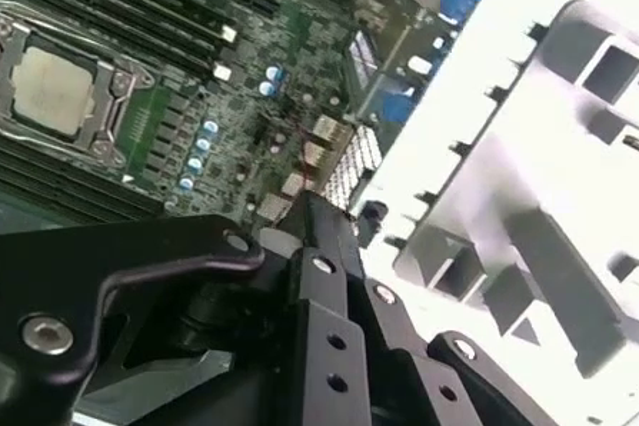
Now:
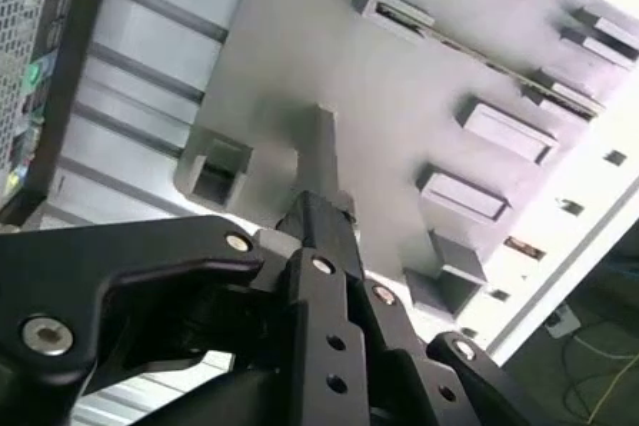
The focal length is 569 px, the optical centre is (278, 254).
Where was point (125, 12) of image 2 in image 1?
hidden
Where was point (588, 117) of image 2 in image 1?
out of view
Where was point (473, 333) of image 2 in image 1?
[635, 394]
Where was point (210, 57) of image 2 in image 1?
[451, 167]
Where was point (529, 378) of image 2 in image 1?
hidden
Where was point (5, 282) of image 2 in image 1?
on the gripper
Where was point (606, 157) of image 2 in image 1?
out of view
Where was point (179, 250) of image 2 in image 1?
on the gripper
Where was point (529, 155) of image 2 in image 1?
out of view
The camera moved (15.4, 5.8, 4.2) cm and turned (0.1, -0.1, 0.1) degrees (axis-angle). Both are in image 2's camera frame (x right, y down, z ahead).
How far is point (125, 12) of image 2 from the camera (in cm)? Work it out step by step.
Same point in image 1: hidden, so can't triangulate
Depth ≈ 32.0 cm
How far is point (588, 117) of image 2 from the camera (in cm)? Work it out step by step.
Same point in image 1: out of view, so can't triangulate
Depth ≈ 30.9 cm
